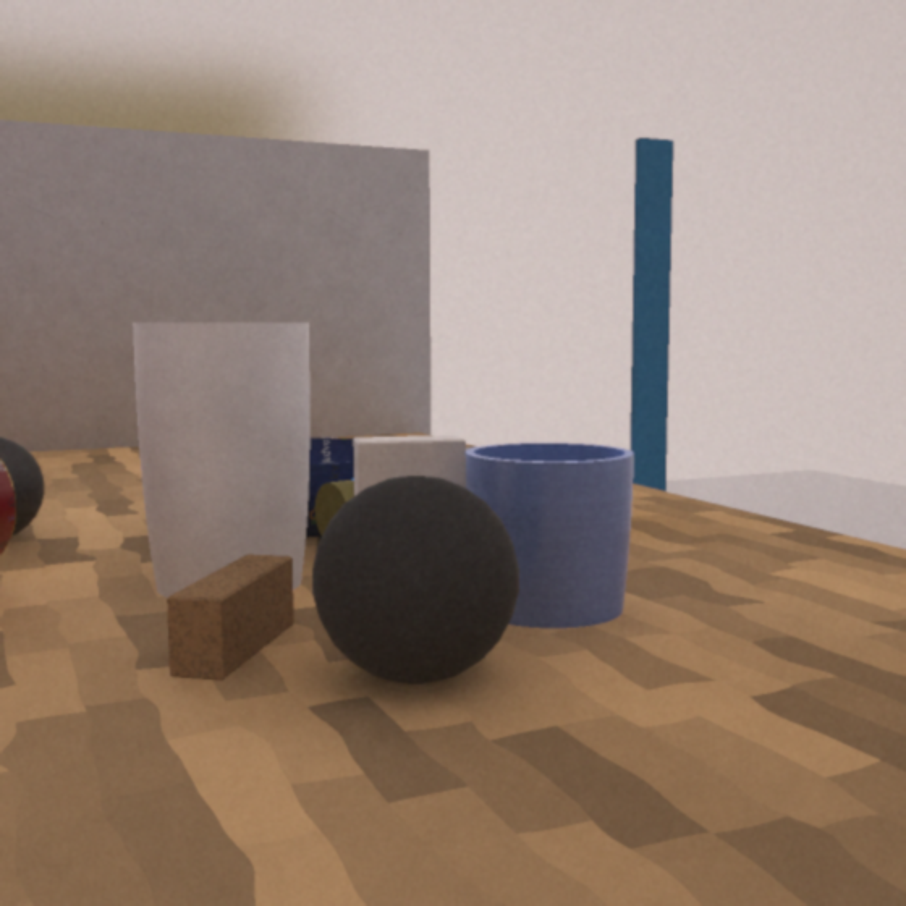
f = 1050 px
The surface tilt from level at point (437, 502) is 34°.
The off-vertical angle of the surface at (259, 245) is 0°.
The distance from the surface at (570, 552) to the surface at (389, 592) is 108 millimeters.
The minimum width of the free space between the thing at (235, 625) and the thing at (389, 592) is 28 millimeters.
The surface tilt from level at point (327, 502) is 90°.
